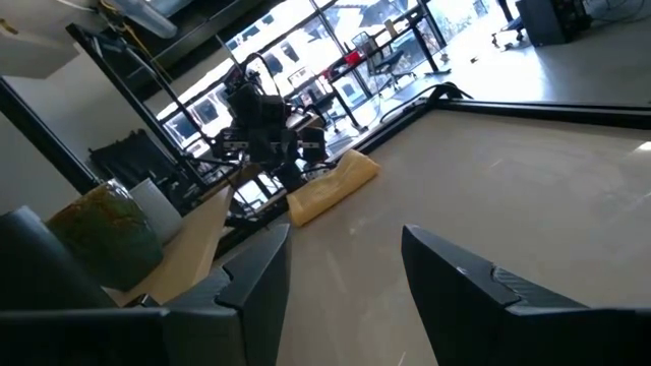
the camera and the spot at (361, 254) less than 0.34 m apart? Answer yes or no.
no

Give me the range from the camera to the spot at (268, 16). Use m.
4.16

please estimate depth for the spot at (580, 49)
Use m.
2.63

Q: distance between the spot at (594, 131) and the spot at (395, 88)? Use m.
4.03

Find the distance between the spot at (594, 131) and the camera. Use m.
0.37

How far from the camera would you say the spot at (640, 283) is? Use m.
0.22

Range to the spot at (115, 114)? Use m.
4.19

